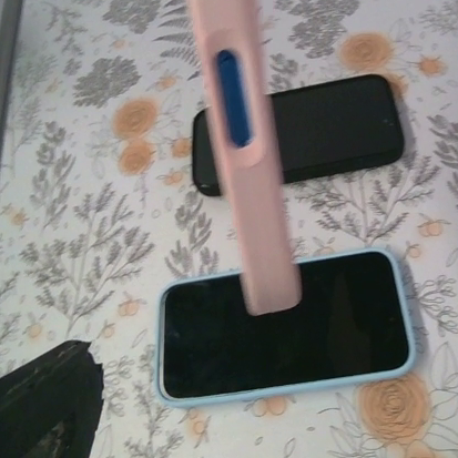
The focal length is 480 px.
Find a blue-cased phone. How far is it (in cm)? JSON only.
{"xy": [235, 355], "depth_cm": 27.6}
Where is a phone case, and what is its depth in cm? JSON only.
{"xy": [183, 403], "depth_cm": 26.8}
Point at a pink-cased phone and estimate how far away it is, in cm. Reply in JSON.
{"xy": [262, 263], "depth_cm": 10.5}
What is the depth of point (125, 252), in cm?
33.4
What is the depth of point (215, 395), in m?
0.267
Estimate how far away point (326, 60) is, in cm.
38.4
